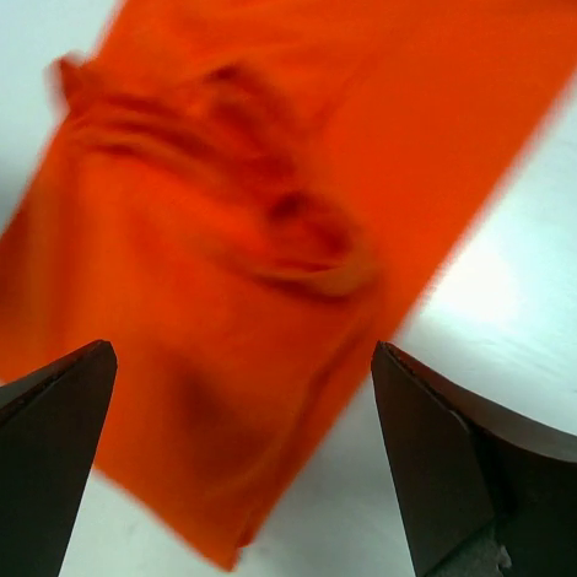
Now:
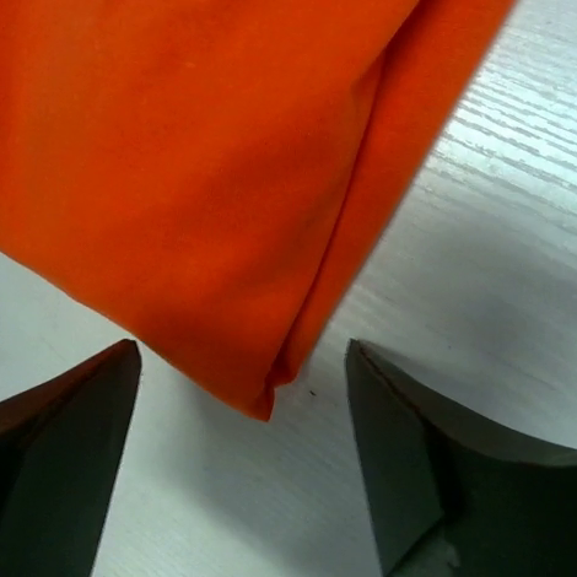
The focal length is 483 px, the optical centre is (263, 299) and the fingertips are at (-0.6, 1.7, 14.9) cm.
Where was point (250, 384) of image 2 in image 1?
[223, 548]
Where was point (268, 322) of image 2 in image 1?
[241, 505]
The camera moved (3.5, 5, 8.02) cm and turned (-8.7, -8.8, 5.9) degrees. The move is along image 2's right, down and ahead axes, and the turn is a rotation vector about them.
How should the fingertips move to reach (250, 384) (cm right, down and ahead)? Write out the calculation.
Match in image 1: (223, 548)
Lens distortion: small
Corrected for the turn = (223, 548) rotated by (8.7, 8.8, -5.9) degrees = (318, 461)
Disparity in y = 461 - 384 = 77 px
Pixels from centre = 461 - 299 = 162 px
Depth = (focal length * move down - pixels from centre * move ahead) / disparity = (483 * 5 - 162 * 8.02) / 77 = (2415 - 1299.24) / 77 = 1115.76 / 77 = 14.5 cm
Right of the camera = (x - centre x) * depth / focal length = (250 - 263) * 14.5 / 483 = -0.4 cm
Down from the camera = (y - centre y) * depth / focal length = (384 - 299) * 14.5 / 483 = 2.6 cm
From the fingertips = (right, down, depth) - fingertips = (-0.4, 2.6, 14.5) - (-0.6, 1.7, 14.9) = (0.2, 0.9, -0.4) cm
Between the fingers? yes
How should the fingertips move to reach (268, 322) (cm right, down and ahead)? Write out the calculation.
Match in image 1: (241, 505)
Lens distortion: small
Corrected for the turn = (241, 505) rotated by (8.7, 8.8, -5.9) degrees = (331, 422)
Disparity in y = 422 - 322 = 100 px
Pixels from centre = 422 - 299 = 123 px
Depth = (focal length * move down - pixels from centre * move ahead) / disparity = (483 * 5 - 123 * 8.02) / 100 = (2415 - 986.46) / 100 = 1428.54 / 100 = 14.3 cm
Right of the camera = (x - centre x) * depth / focal length = (268 - 263) * 14.3 / 483 = 0.1 cm
Down from the camera = (y - centre y) * depth / focal length = (322 - 299) * 14.3 / 483 = 0.7 cm
From the fingertips = (right, down, depth) - fingertips = (0.1, 0.7, 14.3) - (-0.6, 1.7, 14.9) = (0.7, -1.0, -0.6) cm
Between the fingers? maybe
